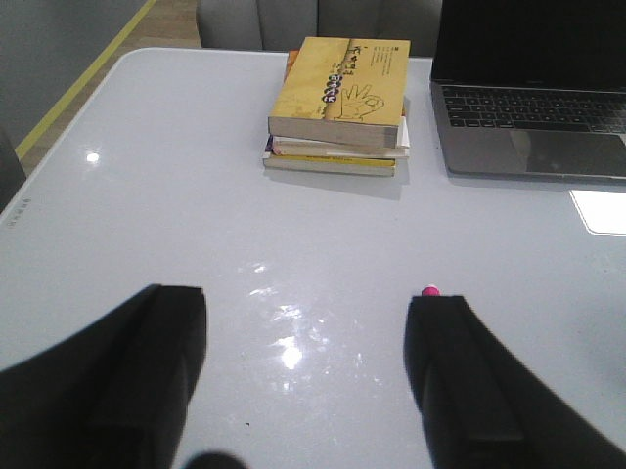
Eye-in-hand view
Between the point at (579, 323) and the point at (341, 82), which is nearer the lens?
The point at (579, 323)
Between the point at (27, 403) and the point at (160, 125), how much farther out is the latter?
About 56.1cm
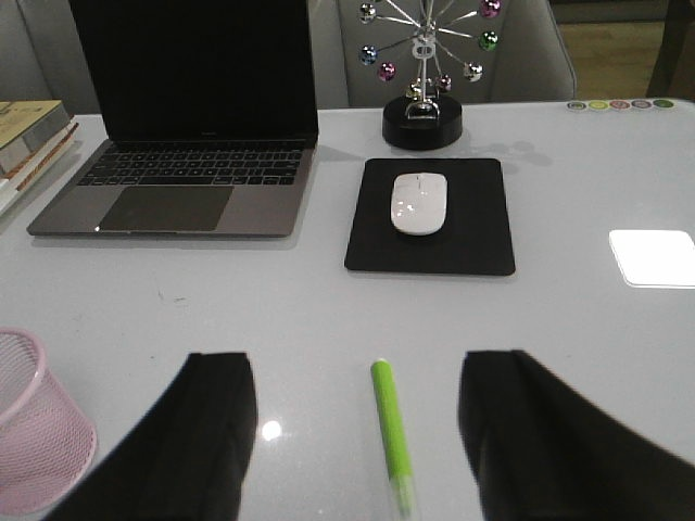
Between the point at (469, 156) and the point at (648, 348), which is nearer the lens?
The point at (648, 348)
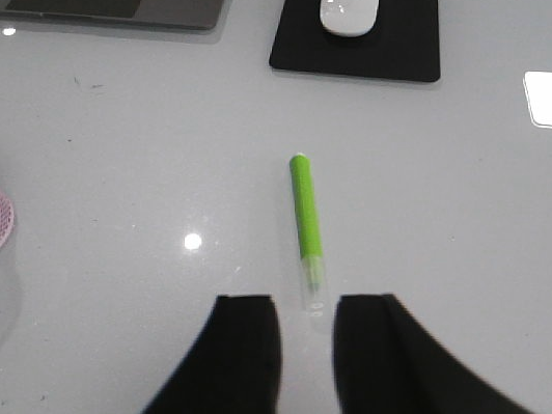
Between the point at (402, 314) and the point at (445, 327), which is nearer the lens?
The point at (402, 314)
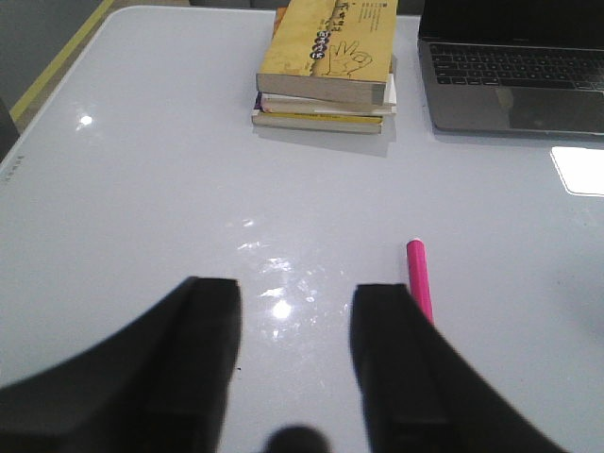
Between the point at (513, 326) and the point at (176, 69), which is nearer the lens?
The point at (513, 326)
